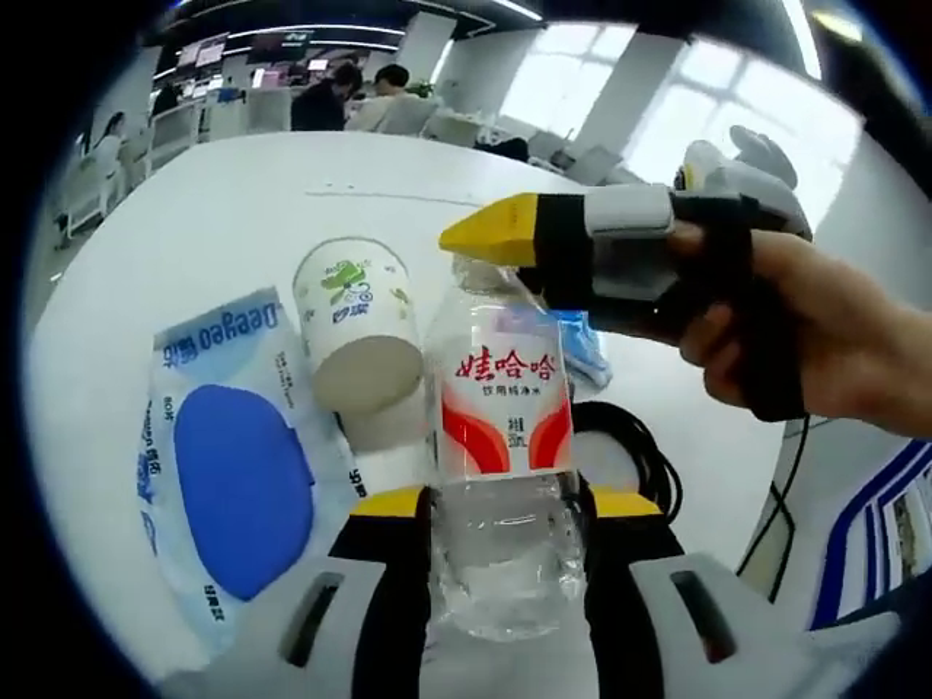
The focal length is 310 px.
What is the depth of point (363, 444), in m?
0.14
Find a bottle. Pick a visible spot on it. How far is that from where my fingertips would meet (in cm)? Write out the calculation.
Where the fingertips would meet: pixel (490, 478), depth ≈ 12.4 cm
Bottle: pixel (481, 407), depth ≈ 10.6 cm
Ahead = object depth - fingertip depth = 10.6 - 12.4 = -1.8 cm
Right of the fingertips ≈ -0.3 cm
Down from the fingertips ≈ -3.4 cm
Total distance = √(ahead² + right² + down²) = √((-1.8)² + (-0.3)² + (-3.4)²) = 3.9 cm
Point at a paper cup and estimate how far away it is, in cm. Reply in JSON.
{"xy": [351, 290], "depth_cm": 12.2}
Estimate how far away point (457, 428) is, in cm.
10.5
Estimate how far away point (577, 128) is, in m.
2.49
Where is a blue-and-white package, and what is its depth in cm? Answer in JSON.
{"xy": [241, 447], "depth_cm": 10.6}
